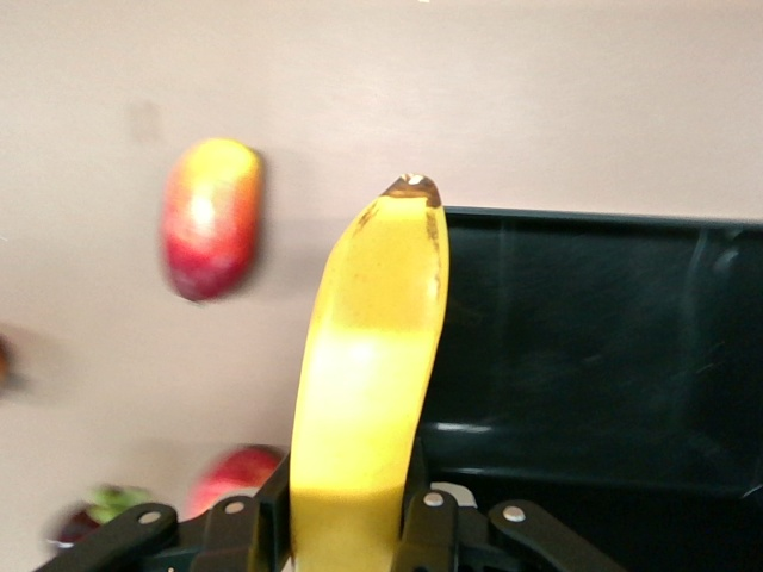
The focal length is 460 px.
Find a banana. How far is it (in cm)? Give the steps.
Pixel: (364, 395)
Opposite edges: (303, 362), (427, 387)
Apparent size = √((427 − 303)² + (387 − 362)²) = 126 px
True size ≈ 3.4 cm
Distance = focal length × true size / apparent size = 460 × 3.4 / 126 = 12.4 cm
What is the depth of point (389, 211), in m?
0.12
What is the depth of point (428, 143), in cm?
34.1
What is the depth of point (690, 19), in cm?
30.9
